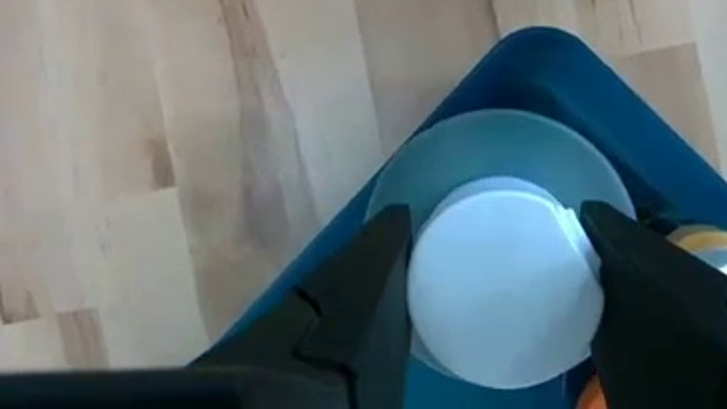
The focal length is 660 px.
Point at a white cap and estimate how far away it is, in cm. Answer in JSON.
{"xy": [504, 289], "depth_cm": 8.9}
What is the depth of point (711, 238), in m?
0.18
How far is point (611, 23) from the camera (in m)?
0.26
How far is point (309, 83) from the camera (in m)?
0.27
